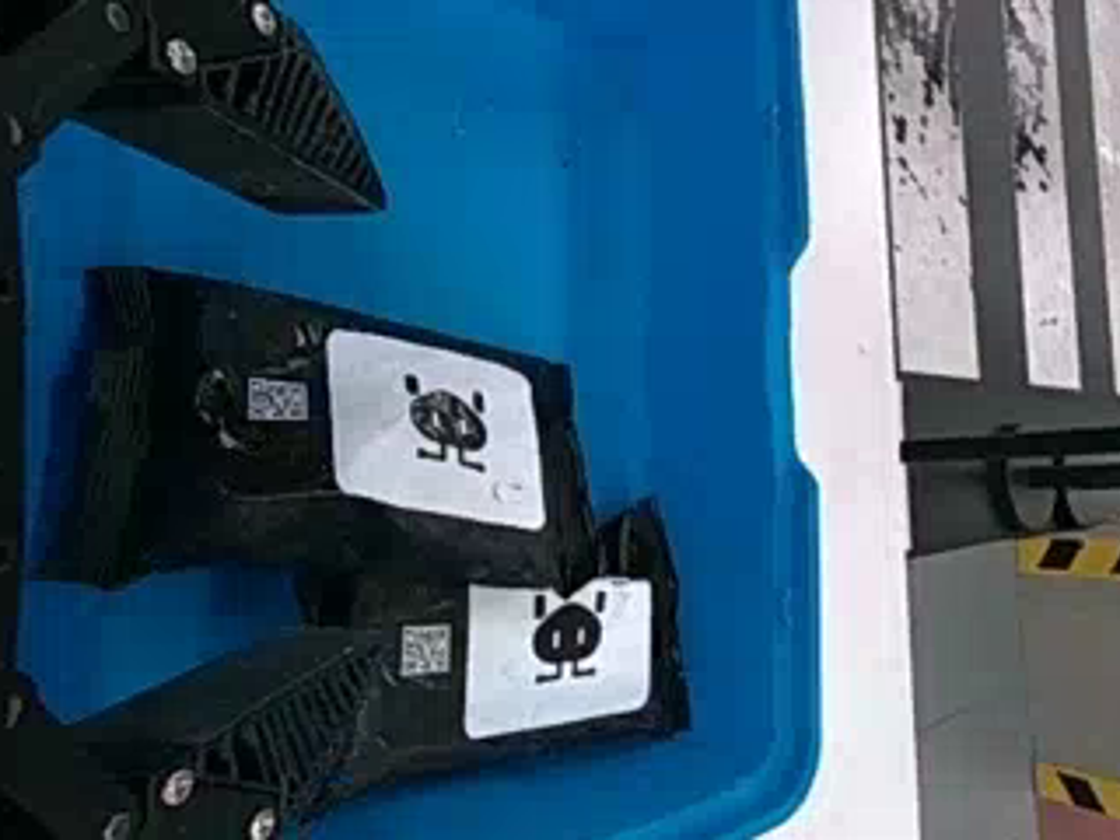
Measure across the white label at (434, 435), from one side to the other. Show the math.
True size ≈ 4.6 cm
Edge pixels: (422, 508), (449, 353)
Size in the image = sqrt((449 - 422)^2 + (508 - 353)^2) = 157 px
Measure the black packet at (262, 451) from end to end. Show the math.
True size ≈ 14.0 cm
Edge pixels: (81, 421), (589, 505)
Size in the image = sqrt((589 - 81)^2 + (505 - 421)^2) = 515 px
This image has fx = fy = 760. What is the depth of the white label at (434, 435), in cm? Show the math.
Depth = focal length * true size / size in the image = 760 * 4.6 / 157 = 22.3 cm
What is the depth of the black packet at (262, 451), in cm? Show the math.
Depth = focal length * true size / size in the image = 760 * 14.0 / 515 = 20.7 cm
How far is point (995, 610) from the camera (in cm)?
205.2
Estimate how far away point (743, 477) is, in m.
0.283
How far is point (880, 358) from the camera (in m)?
0.444
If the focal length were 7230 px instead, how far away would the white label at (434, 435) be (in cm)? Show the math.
Depth = focal length * true size / size in the image = 7230 * 4.6 / 157 = 211.8 cm
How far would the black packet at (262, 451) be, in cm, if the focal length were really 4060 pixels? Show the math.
Depth = focal length * true size / size in the image = 4060 * 14.0 / 515 = 110.4 cm
